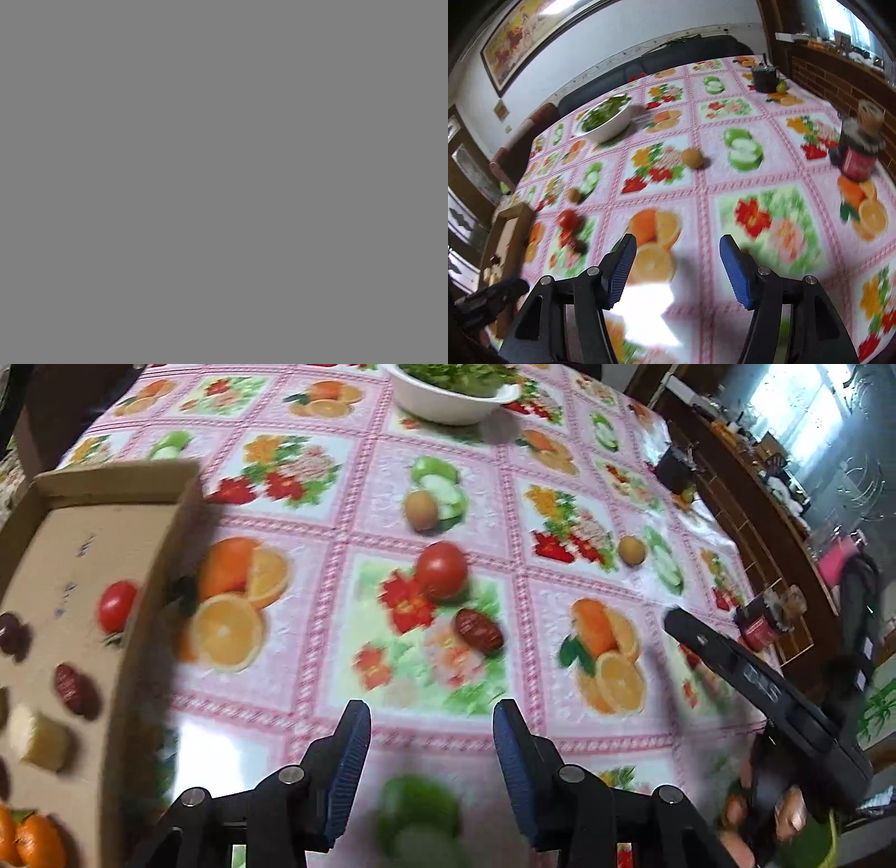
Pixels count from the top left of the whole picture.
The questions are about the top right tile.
What's the depth to pixel (535, 193)?
Answer: around 32.9 cm
Estimate the extra distance from the camera to pixel (662, 114) compared with the tomato at (568, 219).
Answer: around 14.2 cm
In this image, is pixel (685, 102) over 17 cm away from the camera? (yes/no)
Answer: yes
More than 300 cm between the camera and pixel (558, 82)? (yes/no)
Answer: no
Check whether the distance from the camera to pixel (741, 297) exceeds 3.6 cm. (yes/no)
Answer: yes
Is it pixel (649, 134) or pixel (680, 90) that's closer to the camera?
Answer: pixel (649, 134)
